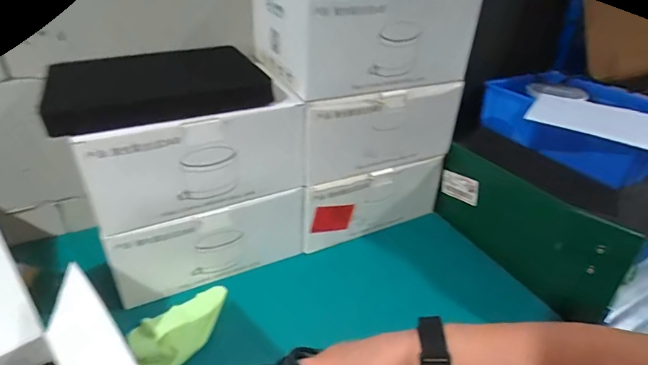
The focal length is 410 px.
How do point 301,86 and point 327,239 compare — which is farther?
point 327,239

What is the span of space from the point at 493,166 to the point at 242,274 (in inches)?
16.74

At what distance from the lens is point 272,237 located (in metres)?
0.62

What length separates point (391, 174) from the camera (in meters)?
0.67

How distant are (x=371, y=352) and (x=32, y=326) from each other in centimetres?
32.0

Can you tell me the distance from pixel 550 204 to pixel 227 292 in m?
0.47

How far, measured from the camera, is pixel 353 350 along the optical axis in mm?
413

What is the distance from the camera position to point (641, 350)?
0.33 m

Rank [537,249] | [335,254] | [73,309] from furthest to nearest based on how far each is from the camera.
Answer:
[335,254]
[537,249]
[73,309]

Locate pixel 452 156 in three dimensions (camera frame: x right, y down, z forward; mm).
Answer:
(224, -45, 713)

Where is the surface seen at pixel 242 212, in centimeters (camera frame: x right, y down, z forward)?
(-11.2, 4.1, 56.6)

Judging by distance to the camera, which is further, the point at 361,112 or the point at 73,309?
the point at 361,112

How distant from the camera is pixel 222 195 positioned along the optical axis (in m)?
0.54

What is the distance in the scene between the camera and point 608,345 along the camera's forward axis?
0.33m

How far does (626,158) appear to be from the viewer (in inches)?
22.37

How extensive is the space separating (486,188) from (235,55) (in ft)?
1.46

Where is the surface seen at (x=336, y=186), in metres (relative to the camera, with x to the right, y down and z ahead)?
(0.019, 0.006, 0.619)

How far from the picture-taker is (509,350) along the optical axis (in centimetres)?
36.1

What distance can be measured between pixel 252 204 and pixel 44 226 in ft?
1.23

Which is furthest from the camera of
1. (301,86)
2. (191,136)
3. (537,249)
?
(537,249)

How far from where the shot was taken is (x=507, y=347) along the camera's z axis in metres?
0.36

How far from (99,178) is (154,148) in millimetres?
67
